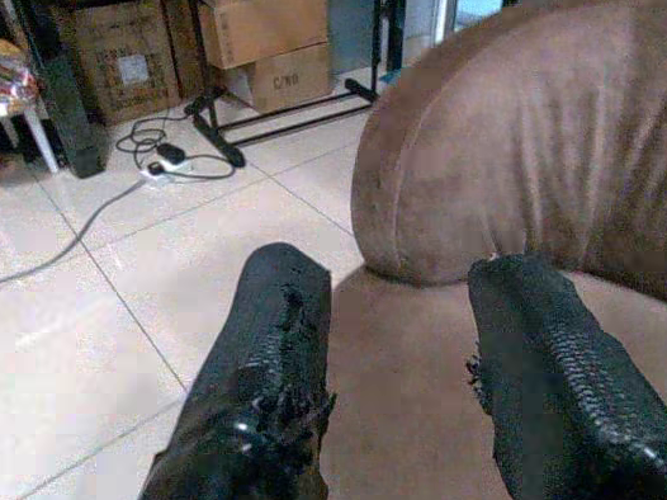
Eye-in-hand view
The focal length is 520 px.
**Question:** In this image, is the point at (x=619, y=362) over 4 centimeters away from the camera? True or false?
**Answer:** True.

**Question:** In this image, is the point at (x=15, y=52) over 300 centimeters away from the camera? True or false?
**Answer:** False.

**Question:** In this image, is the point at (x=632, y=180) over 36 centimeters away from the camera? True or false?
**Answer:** True.

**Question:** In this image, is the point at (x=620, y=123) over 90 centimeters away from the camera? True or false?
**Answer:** False.

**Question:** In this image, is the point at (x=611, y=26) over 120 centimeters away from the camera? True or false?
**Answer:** False.

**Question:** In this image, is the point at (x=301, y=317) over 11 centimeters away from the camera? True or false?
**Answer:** False.

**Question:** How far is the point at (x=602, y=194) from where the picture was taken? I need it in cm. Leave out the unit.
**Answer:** 62.7

